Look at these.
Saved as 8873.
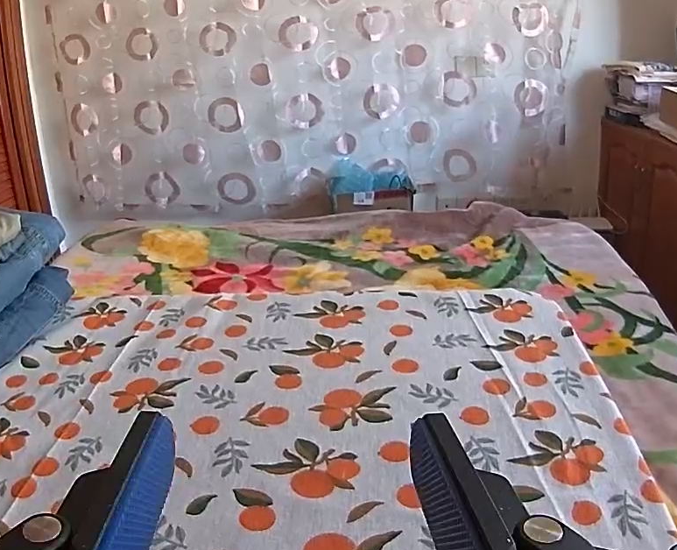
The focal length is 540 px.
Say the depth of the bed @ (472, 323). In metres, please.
About 0.51m.
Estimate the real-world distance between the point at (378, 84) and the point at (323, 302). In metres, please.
About 1.74m.
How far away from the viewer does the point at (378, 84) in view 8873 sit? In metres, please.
About 2.11m.
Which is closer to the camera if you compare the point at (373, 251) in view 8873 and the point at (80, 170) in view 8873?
The point at (373, 251) in view 8873.
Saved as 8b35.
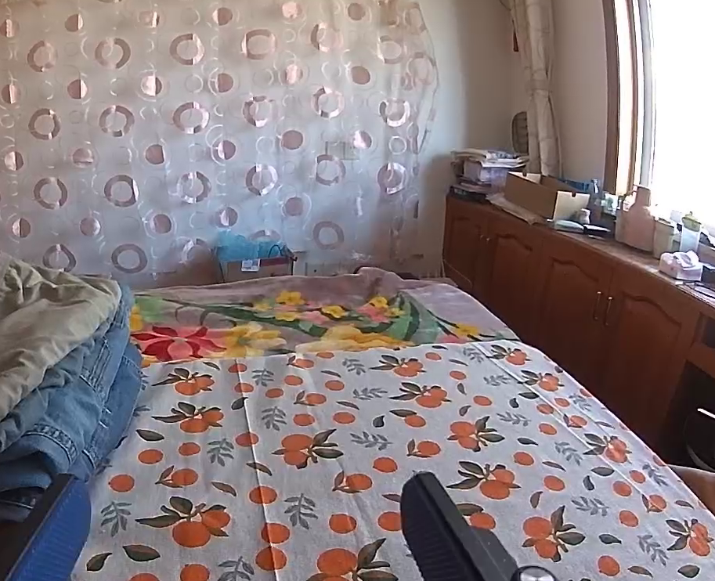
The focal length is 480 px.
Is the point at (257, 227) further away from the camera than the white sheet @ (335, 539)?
Yes.
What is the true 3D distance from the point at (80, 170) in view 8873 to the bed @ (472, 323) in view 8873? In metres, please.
About 2.24m.
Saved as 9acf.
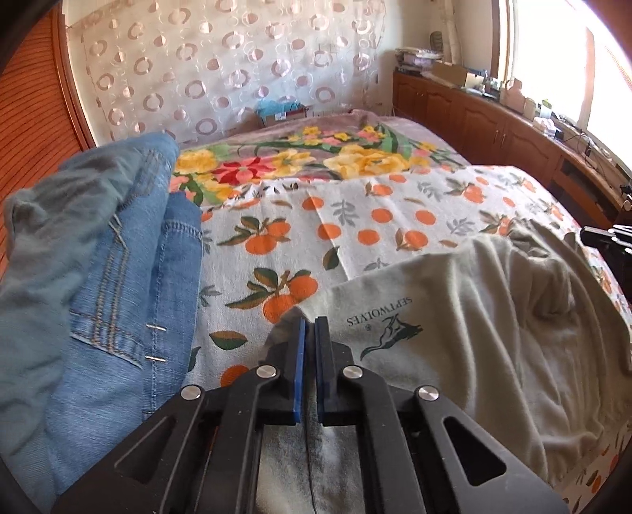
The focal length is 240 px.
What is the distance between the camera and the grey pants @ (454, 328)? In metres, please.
About 0.12m.
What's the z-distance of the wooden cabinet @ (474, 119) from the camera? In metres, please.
About 1.04m.
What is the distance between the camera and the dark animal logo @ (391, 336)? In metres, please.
About 0.13m.
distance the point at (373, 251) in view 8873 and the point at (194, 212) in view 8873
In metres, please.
About 1.20m.
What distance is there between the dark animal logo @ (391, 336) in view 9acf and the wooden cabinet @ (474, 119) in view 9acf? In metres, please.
About 1.63m.
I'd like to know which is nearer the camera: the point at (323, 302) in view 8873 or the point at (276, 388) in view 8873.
The point at (276, 388) in view 8873.
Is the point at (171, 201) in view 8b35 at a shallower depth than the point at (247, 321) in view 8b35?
No.
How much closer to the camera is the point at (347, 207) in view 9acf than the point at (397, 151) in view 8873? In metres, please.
1.98m.
